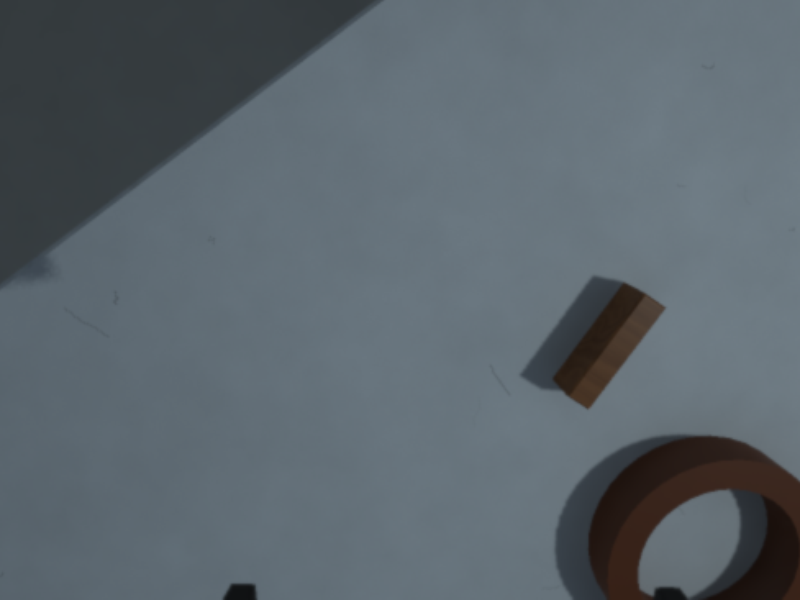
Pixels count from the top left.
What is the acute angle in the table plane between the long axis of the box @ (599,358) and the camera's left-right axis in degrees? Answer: 56°.
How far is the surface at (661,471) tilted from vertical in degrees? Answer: 0°.
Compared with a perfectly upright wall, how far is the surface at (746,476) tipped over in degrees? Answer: 90°.
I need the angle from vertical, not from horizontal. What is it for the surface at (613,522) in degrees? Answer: 1°.
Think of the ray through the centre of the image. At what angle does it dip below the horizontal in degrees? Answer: 75°.
